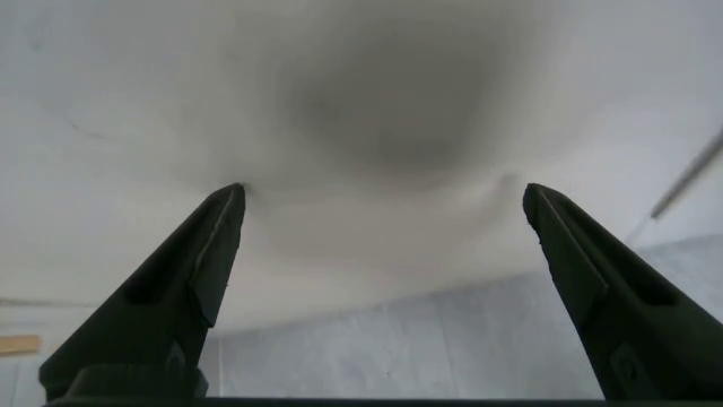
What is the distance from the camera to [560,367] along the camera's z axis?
0.57 meters

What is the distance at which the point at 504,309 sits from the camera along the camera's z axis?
0.62 meters

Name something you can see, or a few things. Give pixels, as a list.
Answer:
- white cabinet door [372, 102]

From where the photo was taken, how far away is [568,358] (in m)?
0.57
